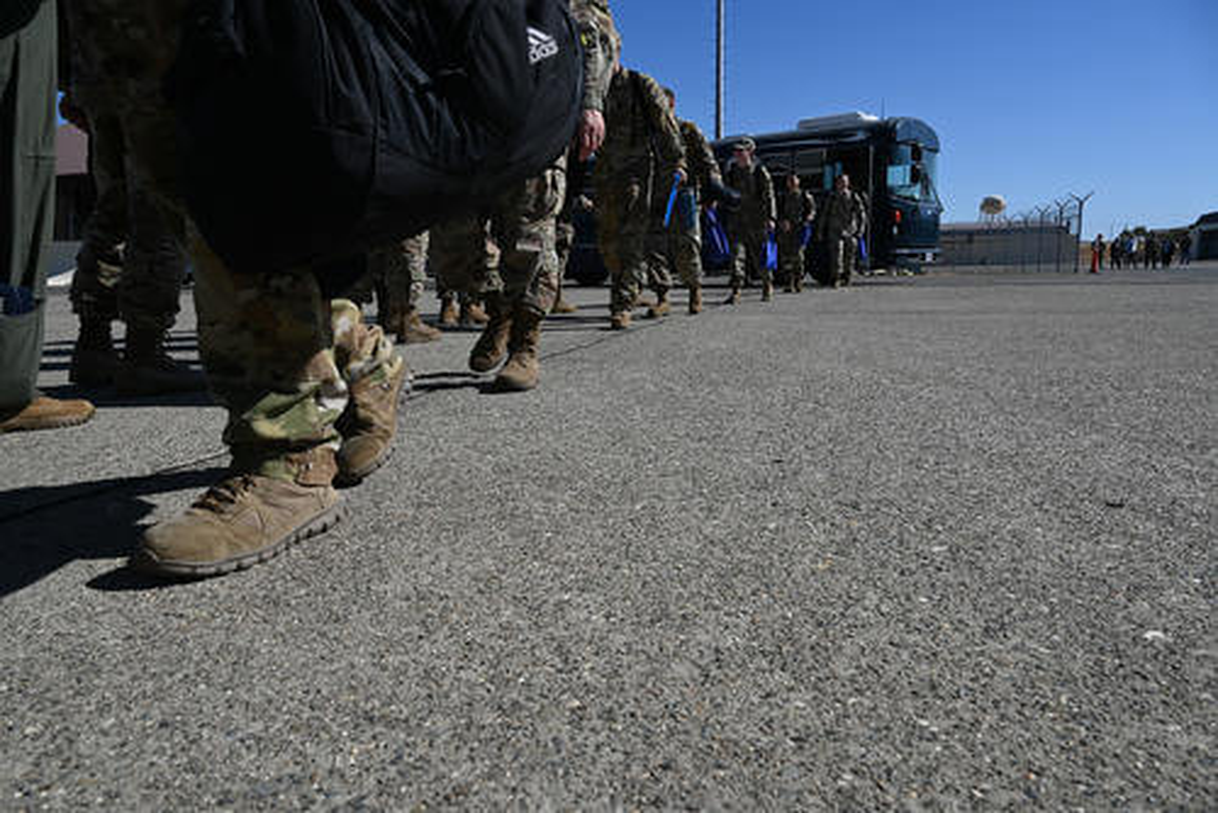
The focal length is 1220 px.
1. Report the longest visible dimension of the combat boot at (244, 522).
around 0.30 m
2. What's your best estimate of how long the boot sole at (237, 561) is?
around 0.28 m
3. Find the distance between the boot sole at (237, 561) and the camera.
Depth: 1.64 m.
